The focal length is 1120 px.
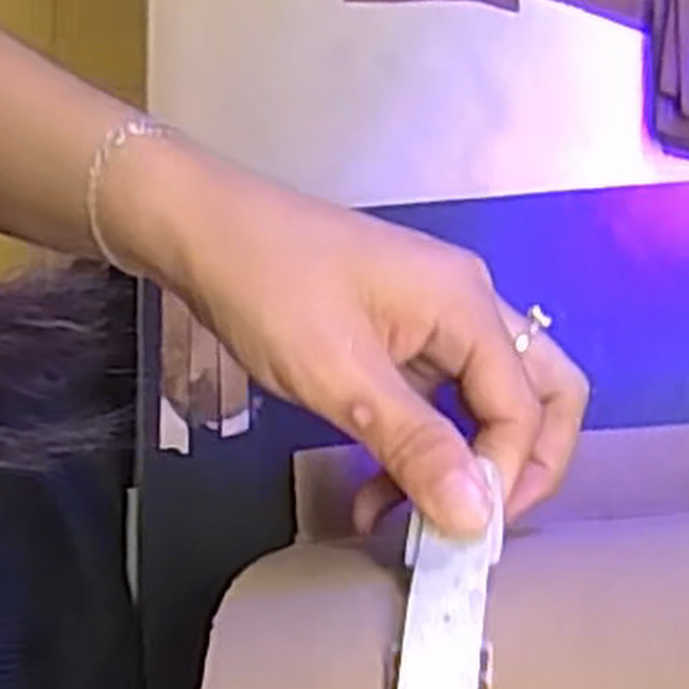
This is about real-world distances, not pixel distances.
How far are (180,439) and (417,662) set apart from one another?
177 mm

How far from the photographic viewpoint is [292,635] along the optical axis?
28.0 centimetres

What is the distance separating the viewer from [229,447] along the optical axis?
1.352ft

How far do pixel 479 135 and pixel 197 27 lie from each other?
12.7 centimetres

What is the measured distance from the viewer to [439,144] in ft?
1.479

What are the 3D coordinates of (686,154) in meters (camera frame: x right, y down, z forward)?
(0.133, -0.074, 0.428)

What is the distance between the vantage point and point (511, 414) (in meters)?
0.293

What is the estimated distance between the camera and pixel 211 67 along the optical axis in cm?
47.5

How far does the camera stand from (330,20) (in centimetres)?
46.9

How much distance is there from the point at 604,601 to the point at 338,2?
289mm

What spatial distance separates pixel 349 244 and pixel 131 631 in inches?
7.72

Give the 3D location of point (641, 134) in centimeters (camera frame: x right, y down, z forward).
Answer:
(11.7, -8.3, 43.7)

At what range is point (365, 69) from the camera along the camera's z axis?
46.0cm

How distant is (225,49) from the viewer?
1.561 feet

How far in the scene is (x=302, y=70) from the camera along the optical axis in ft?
1.512

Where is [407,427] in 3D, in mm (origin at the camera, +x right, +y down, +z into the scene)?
(16, 21, 285)
